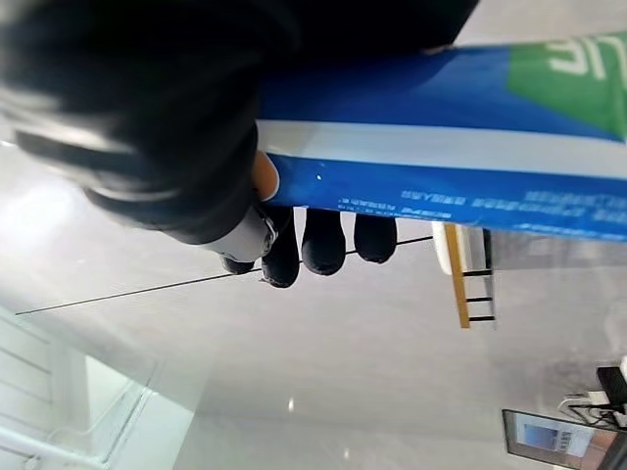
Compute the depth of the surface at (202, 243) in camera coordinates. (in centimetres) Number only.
9.9
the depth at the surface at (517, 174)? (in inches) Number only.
2.8
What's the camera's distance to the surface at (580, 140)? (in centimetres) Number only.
6.4
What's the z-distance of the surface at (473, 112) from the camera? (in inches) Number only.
2.8
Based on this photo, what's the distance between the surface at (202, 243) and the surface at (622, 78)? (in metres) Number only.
0.103
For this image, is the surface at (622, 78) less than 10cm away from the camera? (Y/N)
Y
